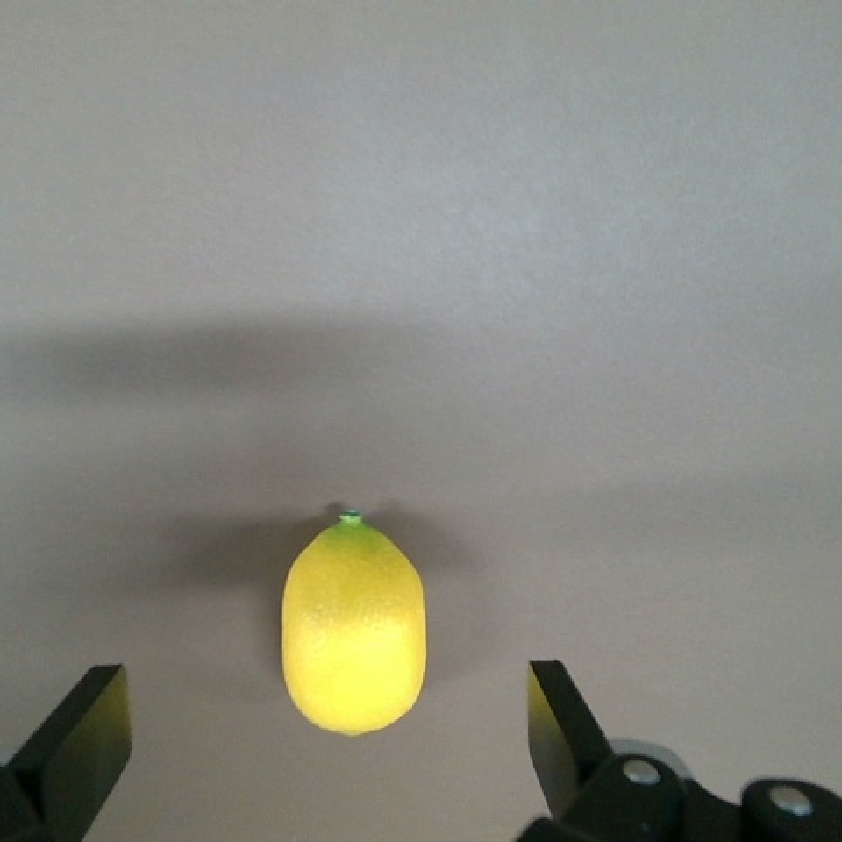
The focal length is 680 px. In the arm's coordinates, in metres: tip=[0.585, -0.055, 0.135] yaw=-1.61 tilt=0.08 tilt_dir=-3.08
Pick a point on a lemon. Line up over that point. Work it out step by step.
Lemon: at (353, 613)
Going straight down, the gripper lands at: (342, 523)
Offset right in the image ≈ 0.005 m
Offset up in the image ≈ -0.022 m
Image right, in the arm's axes = (cos(yaw), sin(yaw)) = (cos(-1.61), sin(-1.61)) = (-0.039, -0.999)
Image up, in the arm's axes = (-sin(yaw), cos(yaw)) = (0.999, -0.039)
Move = offset right · image right + offset up · image up = 0.005 · (-0.039, -0.999) + (-0.022) · (0.999, -0.039) = (-0.022, -0.004) m
New position = tip + move = (0.585, -0.055) + (-0.022, -0.004) = (0.563, -0.059) m
Length of the move = √((-0.022)² + (-0.004)²) = 0.022 m
Lined up already (within 0.02 m)? 0.022 ≥ 0.02, so no
